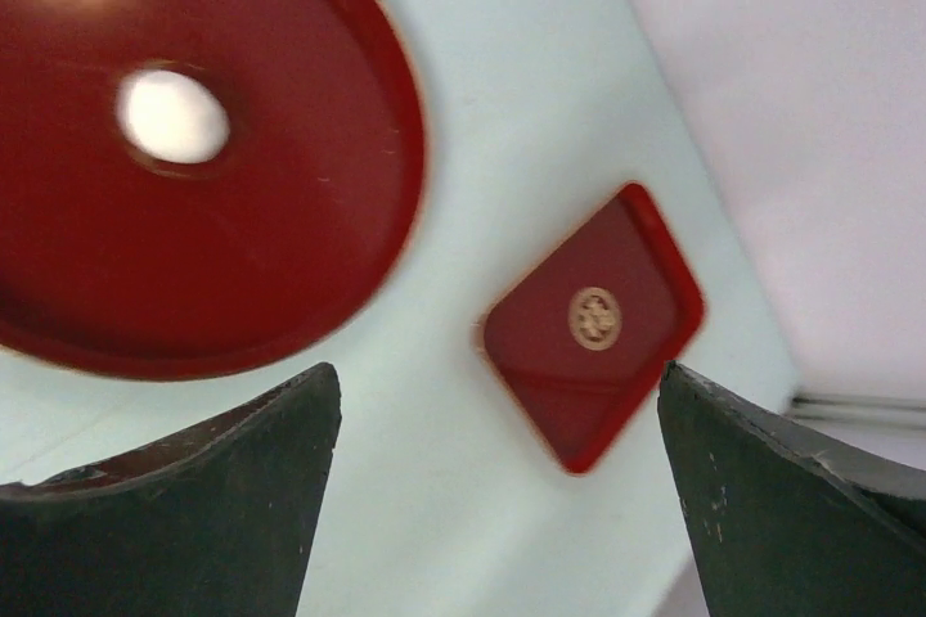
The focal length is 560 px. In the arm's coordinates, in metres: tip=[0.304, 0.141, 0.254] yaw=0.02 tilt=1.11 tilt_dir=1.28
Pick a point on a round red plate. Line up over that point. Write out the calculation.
Round red plate: pixel (145, 269)
Where the gripper would land: (298, 379)
Gap right in the picture ≈ -0.088 m
Gap up in the picture ≈ 0.060 m
Picture right, in the arm's axes = (cos(yaw), sin(yaw)) = (cos(0.02), sin(0.02)) = (1.000, 0.020)
Picture up, in the arm's axes = (-sin(yaw), cos(yaw)) = (-0.020, 1.000)
Move = gap right × picture right + gap up × picture up = -0.088 × (1.000, 0.020) + 0.060 × (-0.020, 1.000) = (-0.089, 0.058) m
New position = tip + move = (0.304, 0.141) + (-0.089, 0.058) = (0.215, 0.199) m
Distance to move = √((-0.089)² + 0.058²) = 0.106 m
Lined up already (within 0.02 m)? 0.106 ≥ 0.02, so no
